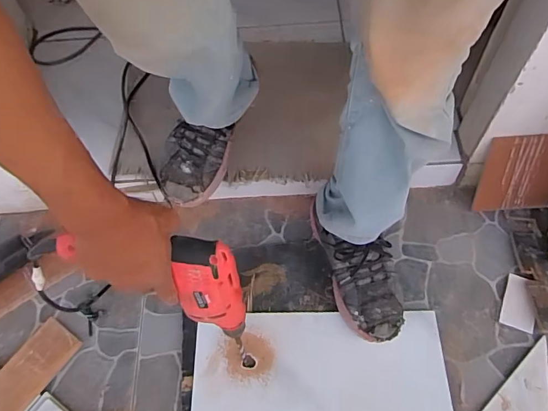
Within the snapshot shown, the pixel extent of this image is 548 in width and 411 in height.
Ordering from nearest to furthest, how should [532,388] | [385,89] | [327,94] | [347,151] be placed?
[385,89] < [347,151] < [532,388] < [327,94]

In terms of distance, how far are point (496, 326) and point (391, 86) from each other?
491mm

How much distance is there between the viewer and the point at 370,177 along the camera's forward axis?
0.567 m

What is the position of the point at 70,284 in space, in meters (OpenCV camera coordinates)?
(-0.367, 0.145, 0.785)

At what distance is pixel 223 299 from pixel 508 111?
1.693ft

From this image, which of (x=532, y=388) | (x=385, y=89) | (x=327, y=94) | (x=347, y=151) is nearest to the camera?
(x=385, y=89)

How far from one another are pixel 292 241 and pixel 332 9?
0.648 meters

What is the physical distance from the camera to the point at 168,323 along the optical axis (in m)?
0.740

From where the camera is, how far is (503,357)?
69.3 centimetres

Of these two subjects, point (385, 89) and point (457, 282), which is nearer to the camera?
point (385, 89)

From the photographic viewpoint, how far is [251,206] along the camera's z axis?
853 mm

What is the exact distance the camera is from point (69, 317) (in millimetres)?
752

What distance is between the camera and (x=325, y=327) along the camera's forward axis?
725 mm

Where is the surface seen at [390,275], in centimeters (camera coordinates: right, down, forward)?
(19.5, 11.7, 71.9)

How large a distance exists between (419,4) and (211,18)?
0.181 meters

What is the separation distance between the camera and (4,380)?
2.282 feet

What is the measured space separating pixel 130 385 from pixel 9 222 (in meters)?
0.424

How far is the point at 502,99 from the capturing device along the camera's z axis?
66.2cm

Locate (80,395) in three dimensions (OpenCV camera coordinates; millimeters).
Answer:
(-311, 307, 689)

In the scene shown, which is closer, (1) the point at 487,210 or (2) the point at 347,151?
(2) the point at 347,151

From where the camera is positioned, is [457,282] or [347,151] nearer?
[347,151]

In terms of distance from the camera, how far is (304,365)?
68.8 cm

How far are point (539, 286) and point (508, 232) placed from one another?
0.111 metres
